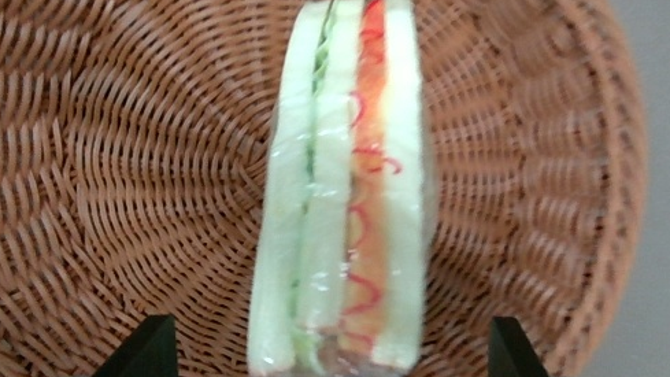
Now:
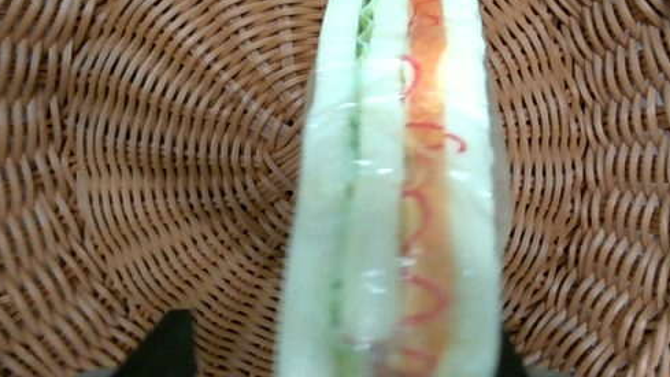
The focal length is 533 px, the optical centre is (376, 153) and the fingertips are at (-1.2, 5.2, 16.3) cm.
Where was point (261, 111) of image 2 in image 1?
[236, 131]
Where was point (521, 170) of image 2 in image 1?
[463, 180]
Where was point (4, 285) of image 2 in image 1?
[16, 284]
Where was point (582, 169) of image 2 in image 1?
[520, 177]
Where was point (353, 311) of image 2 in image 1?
[305, 304]
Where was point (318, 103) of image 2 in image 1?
[280, 133]
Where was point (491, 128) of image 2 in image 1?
[422, 152]
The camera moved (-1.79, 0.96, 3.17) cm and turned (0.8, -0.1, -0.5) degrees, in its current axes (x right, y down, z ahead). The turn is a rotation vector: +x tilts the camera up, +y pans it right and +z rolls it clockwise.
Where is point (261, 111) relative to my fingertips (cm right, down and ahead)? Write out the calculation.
In image 1: (236, 131)
Lens distortion: small
Without the rotation = (236, 131) rotated by (-0.8, 0.1, 0.5) degrees = (237, 137)
Parallax in y = 137 - 111 = 26 px
Pixels from centre = 137 - 153 = -16 px
Depth = (focal length * move down - pixels from centre * move ahead) / parallax = (533 * 0.96 - (-16) * 3.17) / 26 = (511.68 - (-50.72)) / 26 = 562.4 / 26 = 21.6 cm
Right of the camera = (x - centre x) * depth / focal length = (261 - 376) * 21.6 / 533 = -4.7 cm
Down from the camera = (y - centre y) * depth / focal length = (111 - 153) * 21.6 / 533 = -1.7 cm
Offset = (right, down, depth) - fingertips = (-4.7, -1.7, 21.6) - (-1.2, 5.2, 16.3) = (-3.5, -6.9, 5.3) cm
Between the fingers? no
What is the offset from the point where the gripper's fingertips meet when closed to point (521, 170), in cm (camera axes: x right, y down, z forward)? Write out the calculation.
In image 1: (463, 180)
Lens distortion: small
Without the rotation = (463, 180) rotated by (-0.8, 0.1, 0.5) degrees = (464, 188)
Parallax in x = 464 - 521 = -57 px
Pixels from centre = 464 - 376 = 88 px
Depth = (focal length * move right - pixels from centre * move ahead) / parallax = (533 * (-1.79) - 88 * 3.17) / (-57) = (-954.07 - 278.96) / (-57) = -1233.03 / (-57) = 21.6 cm
Right of the camera = (x - centre x) * depth / focal length = (521 - 376) * 21.6 / 533 = 5.9 cm
Down from the camera = (y - centre y) * depth / focal length = (170 - 153) * 21.6 / 533 = 0.7 cm
Offset = (right, down, depth) - fingertips = (5.9, 0.7, 21.6) - (-1.2, 5.2, 16.3) = (7.1, -4.5, 5.3) cm
Between the fingers? no
